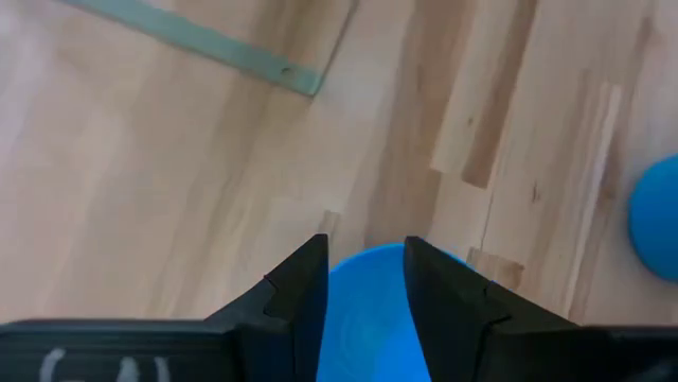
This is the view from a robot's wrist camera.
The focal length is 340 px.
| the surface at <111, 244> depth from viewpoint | 18.4 cm |
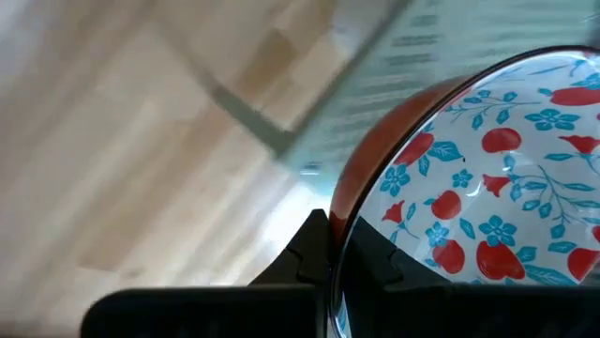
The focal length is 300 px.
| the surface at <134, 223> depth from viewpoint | 29.6 cm |
